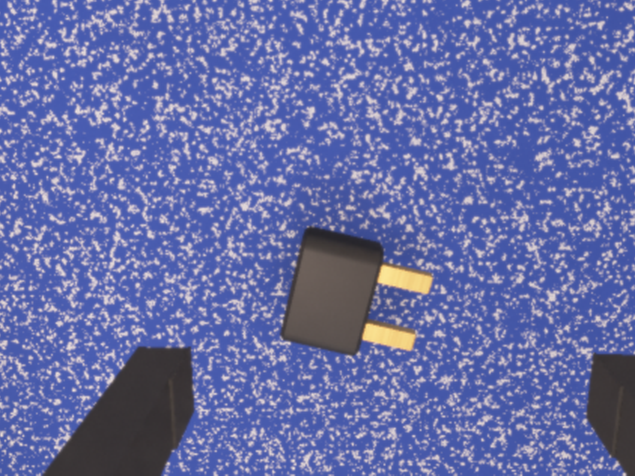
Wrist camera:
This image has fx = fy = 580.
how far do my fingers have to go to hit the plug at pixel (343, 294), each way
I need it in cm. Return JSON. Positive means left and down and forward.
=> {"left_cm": 1.3, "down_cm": -0.6, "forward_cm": 4.2}
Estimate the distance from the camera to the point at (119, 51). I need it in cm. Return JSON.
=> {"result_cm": 19.2}
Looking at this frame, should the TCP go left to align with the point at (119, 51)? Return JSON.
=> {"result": true}
